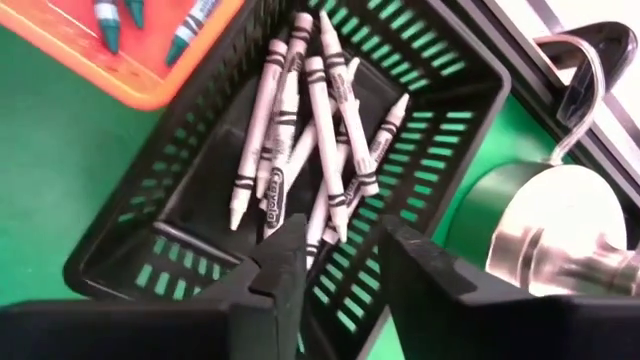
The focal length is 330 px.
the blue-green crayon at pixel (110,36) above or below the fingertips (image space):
above
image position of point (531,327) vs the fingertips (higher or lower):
lower
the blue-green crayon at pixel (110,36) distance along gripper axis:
5.1 centimeters
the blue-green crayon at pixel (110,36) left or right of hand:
left
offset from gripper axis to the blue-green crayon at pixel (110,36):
9.7 centimeters left, 6.4 centimeters up
